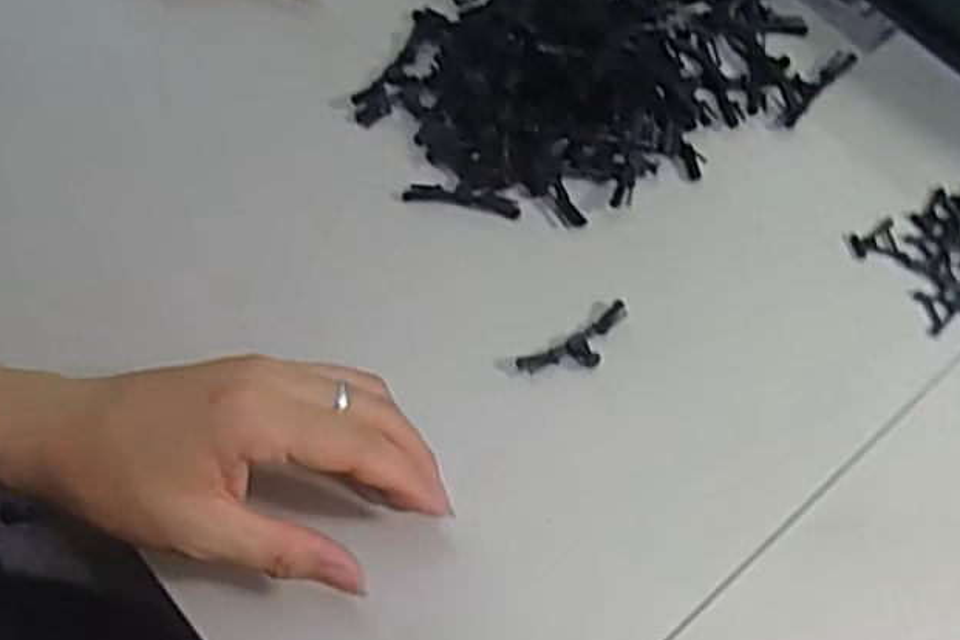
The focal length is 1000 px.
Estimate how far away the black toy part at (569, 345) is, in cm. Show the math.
Endpoints: (516, 371), (625, 306)
Actual size: about 5.0 cm
Size in pixels = sqrt((625 - 516)^2 + (371 - 306)^2) = 127 px
Depth = focal length * actual size / size in pixels = 1000 * 5.0 / 127 = 39.4 cm
